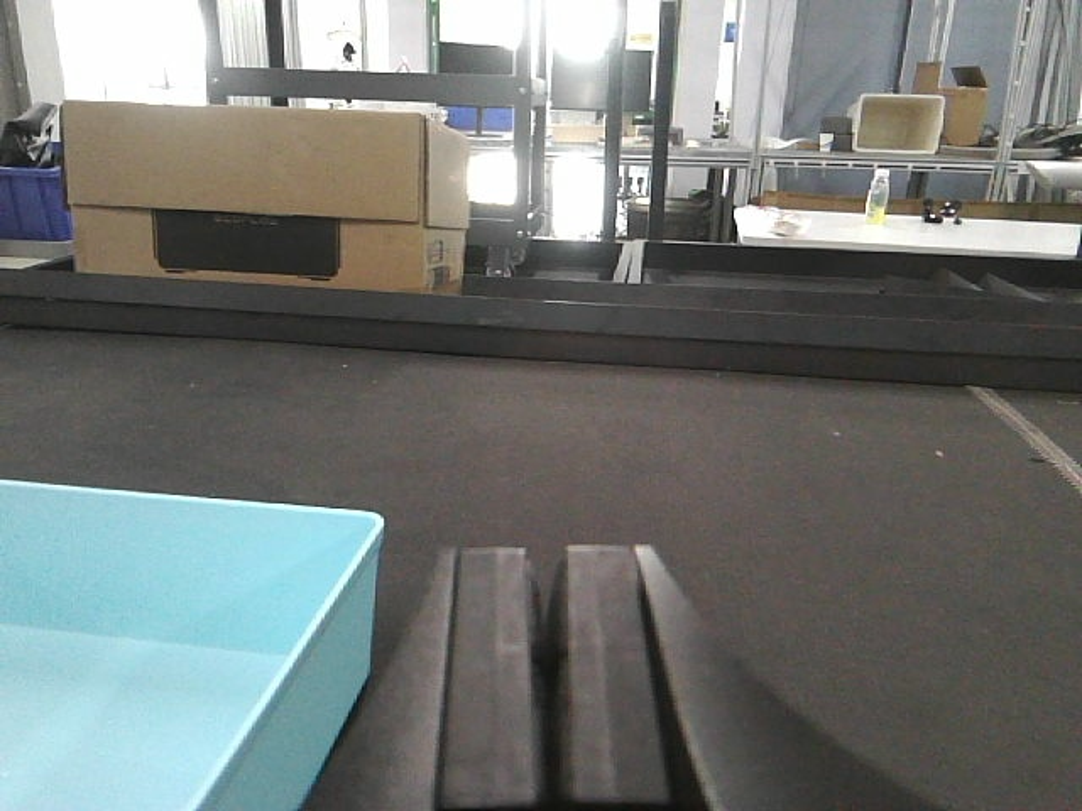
Operator: Does the cardboard box at pixel column 267, row 195 measure wider than 9 cm across? Answer yes or no.
Robot: Yes
Operator: How long is the cardboard box at pixel column 267, row 195?
Robot: Somewhere around 51 cm.
Operator: Looking at this photo, what's the depth of the cardboard box at pixel column 267, row 195?
Robot: It's 106 cm away.
